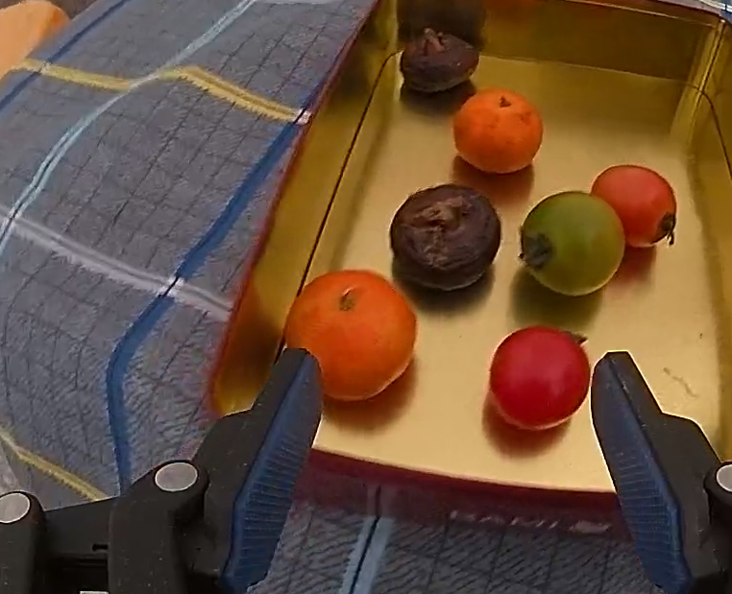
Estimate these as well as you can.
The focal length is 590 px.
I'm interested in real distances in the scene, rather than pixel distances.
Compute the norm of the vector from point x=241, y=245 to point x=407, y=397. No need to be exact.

About 9 centimetres, straight-line.

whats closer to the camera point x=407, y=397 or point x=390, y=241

Point x=407, y=397 is in front.

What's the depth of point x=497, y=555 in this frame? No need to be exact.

16 centimetres from the camera.

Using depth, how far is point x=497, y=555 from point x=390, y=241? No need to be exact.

They're about 12 centimetres apart.

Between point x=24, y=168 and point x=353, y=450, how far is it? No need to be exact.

About 22 centimetres, straight-line.

